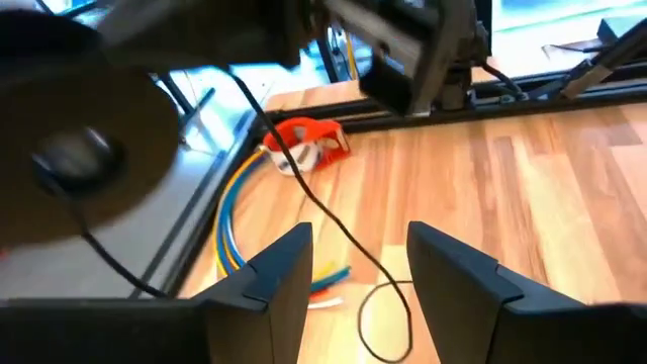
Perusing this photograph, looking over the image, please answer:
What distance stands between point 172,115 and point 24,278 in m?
2.726

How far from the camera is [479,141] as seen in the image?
0.461 meters

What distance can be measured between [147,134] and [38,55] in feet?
0.125

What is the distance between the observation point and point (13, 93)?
96mm

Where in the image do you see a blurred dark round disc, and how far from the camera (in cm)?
(75,161), 11.1 cm

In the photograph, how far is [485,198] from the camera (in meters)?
0.395

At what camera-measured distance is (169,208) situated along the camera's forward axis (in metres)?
2.064

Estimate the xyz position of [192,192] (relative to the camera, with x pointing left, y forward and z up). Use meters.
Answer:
(0.865, 2.107, -0.047)

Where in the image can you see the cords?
(347, 233)

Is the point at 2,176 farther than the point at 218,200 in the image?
No

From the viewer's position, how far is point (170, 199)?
83.99 inches

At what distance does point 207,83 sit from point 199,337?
365.3cm

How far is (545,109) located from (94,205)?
1.722 feet

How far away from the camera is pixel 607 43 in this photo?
475 mm

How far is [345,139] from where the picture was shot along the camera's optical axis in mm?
522

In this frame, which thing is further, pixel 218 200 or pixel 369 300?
pixel 218 200

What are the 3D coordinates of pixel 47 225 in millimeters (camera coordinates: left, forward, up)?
(96, 111, -14)

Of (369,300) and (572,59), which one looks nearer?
(369,300)

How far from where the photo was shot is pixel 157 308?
36 mm
